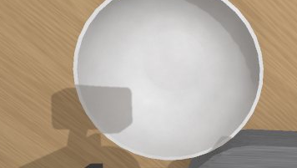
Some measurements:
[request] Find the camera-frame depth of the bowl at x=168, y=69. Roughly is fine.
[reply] ~0.27 m.
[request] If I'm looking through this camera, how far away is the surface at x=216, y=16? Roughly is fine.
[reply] ~0.22 m.
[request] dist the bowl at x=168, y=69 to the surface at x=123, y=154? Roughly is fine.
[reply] ~0.11 m.
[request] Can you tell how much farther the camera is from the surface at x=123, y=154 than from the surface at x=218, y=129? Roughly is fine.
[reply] ~0.07 m.
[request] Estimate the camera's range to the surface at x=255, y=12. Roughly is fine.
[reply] ~0.23 m.
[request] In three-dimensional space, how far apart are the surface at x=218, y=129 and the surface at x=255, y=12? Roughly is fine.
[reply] ~0.12 m.
